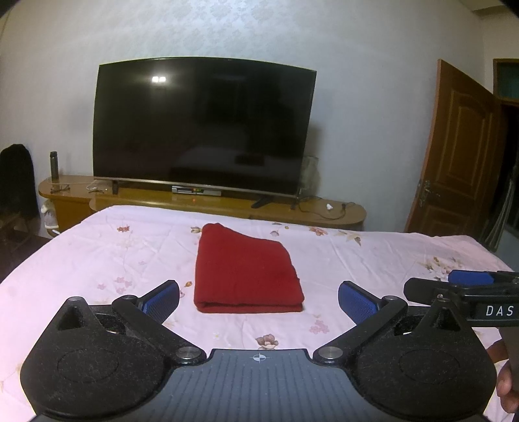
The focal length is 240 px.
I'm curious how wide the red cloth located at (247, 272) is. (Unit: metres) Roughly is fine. 0.22 metres
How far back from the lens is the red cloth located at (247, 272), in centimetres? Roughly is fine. 50 centimetres
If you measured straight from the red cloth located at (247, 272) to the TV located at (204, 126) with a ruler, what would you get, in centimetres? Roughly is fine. 88 centimetres
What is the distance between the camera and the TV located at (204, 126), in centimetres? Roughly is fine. 111 centimetres
